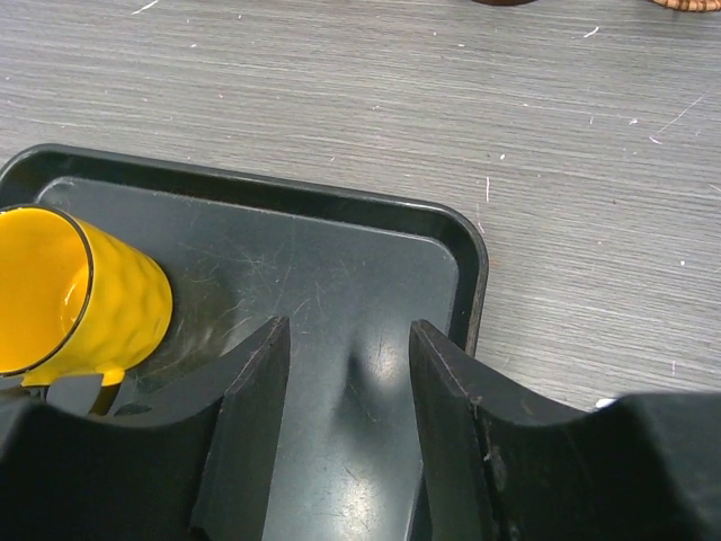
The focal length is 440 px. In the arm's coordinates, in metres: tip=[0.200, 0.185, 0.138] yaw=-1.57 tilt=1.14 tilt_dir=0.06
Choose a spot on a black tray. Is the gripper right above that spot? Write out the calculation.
Black tray: pixel (251, 248)
Spot straight below the gripper: (380, 357)
Error right in the image ≈ -0.085 m
Error up in the image ≈ 0.073 m
Image right, in the arm's axes = (cos(yaw), sin(yaw)) = (cos(-1.57), sin(-1.57)) = (0.001, -1.000)
Image up, in the arm's axes = (-sin(yaw), cos(yaw)) = (1.000, 0.001)
Move = error right × image right + error up × image up = -0.085 × (0.001, -1.000) + 0.073 × (1.000, 0.001) = (0.073, 0.085) m
New position = tip + move = (0.200, 0.185) + (0.073, 0.085) = (0.273, 0.270) m
Distance to move = √(0.073² + 0.085²) = 0.112 m
Lined up (within 0.02 m)? 0.112 ≥ 0.02, so no
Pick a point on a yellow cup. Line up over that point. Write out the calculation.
Yellow cup: pixel (86, 301)
Spot straight below the gripper: (380, 357)
Error right in the image ≈ -0.134 m
Error up in the image ≈ 0.022 m
Image right, in the arm's axes = (cos(yaw), sin(yaw)) = (cos(-1.57), sin(-1.57)) = (0.001, -1.000)
Image up, in the arm's axes = (-sin(yaw), cos(yaw)) = (1.000, 0.001)
Move = error right × image right + error up × image up = -0.134 × (0.001, -1.000) + 0.022 × (1.000, 0.001) = (0.022, 0.134) m
New position = tip + move = (0.200, 0.185) + (0.022, 0.134) = (0.222, 0.319) m
Distance to move = √(0.022² + 0.134²) = 0.136 m
Lined up to begin with (within 0.02 m)? 0.136 ≥ 0.02, so no
